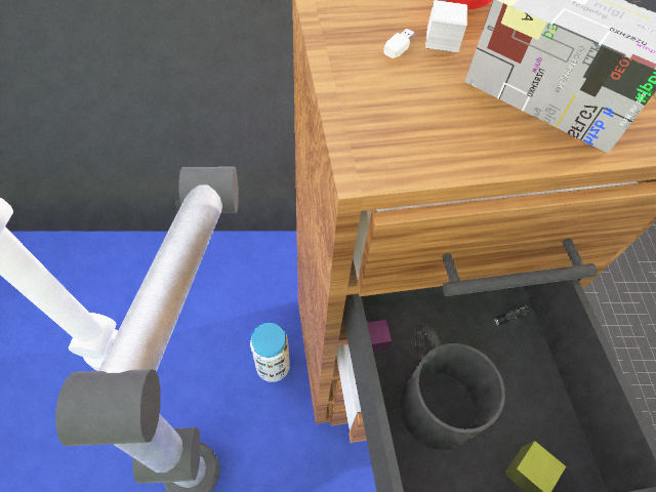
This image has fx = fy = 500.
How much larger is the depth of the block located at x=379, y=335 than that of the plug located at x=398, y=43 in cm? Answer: 13.5 centimetres
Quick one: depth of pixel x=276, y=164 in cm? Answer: 116.9 centimetres
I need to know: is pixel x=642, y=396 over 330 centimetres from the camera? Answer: no
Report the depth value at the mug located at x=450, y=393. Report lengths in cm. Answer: 53.9 centimetres
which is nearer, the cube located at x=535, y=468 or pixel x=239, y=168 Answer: the cube located at x=535, y=468
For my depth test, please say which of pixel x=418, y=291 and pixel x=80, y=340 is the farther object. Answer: pixel x=80, y=340
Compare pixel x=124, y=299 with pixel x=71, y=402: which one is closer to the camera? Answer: pixel x=71, y=402
